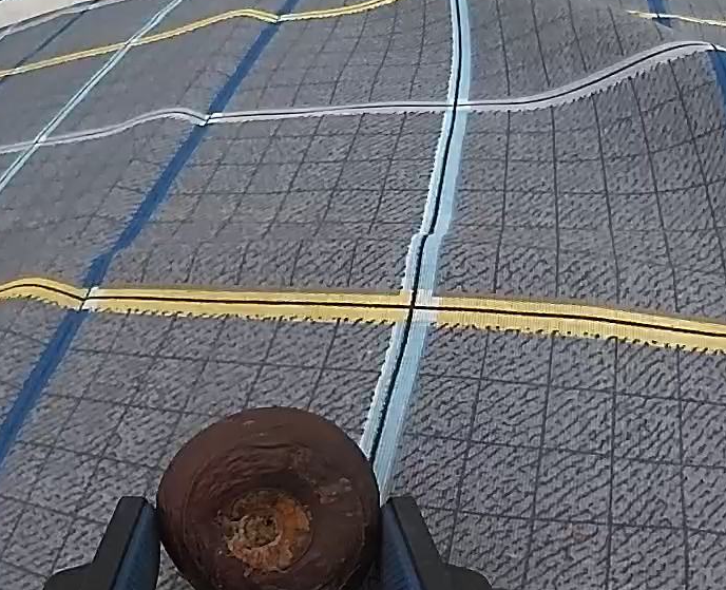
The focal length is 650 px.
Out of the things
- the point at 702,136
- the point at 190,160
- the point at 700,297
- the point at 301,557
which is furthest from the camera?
the point at 190,160

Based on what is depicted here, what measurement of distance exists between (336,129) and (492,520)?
162 mm

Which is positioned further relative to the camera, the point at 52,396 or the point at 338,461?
the point at 52,396

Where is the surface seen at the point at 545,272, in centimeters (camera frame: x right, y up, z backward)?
(5.0, 0.6, -17.3)

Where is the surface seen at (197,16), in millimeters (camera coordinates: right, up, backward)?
(-98, 177, -375)

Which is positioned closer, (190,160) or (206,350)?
(206,350)

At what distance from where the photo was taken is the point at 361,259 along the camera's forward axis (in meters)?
0.19

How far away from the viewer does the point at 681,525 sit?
119 millimetres

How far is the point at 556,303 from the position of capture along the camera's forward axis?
0.17m

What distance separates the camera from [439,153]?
220 mm

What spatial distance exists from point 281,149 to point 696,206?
0.482 ft

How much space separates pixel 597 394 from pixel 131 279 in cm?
14.3

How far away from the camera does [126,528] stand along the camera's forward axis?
0.322ft

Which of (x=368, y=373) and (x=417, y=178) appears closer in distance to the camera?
(x=368, y=373)

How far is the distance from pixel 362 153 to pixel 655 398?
132 mm

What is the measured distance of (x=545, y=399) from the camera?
0.478 ft

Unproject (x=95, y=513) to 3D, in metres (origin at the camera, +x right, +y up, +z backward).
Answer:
(-0.063, -0.052, -0.140)

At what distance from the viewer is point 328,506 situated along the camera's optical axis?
109mm

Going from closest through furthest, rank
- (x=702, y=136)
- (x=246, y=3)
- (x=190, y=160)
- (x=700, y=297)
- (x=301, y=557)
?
(x=301, y=557) < (x=700, y=297) < (x=702, y=136) < (x=190, y=160) < (x=246, y=3)

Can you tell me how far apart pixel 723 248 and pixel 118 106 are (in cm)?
27.2

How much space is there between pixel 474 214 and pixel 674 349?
2.89 inches

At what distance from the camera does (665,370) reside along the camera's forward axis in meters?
0.14

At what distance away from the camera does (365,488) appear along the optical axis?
0.370 feet
